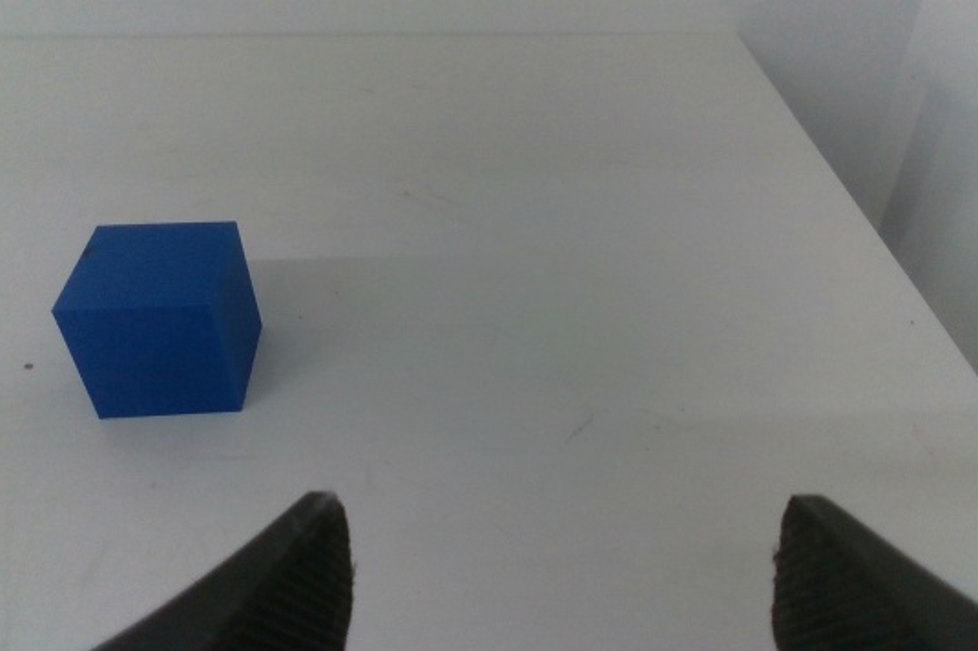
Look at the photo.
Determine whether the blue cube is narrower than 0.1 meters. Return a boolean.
True

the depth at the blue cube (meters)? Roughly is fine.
0.28 meters

